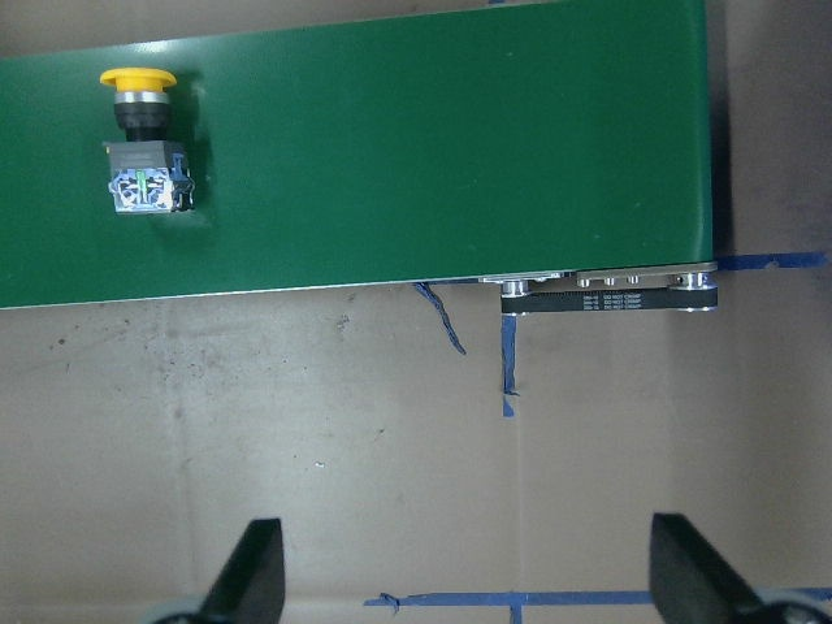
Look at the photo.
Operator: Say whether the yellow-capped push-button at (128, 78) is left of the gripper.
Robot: Yes
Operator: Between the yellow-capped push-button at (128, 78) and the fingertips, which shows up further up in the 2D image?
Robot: The yellow-capped push-button at (128, 78)
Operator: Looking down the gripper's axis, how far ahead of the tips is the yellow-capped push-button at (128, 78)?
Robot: 0.196 metres
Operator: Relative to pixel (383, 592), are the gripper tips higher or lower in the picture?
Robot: Higher
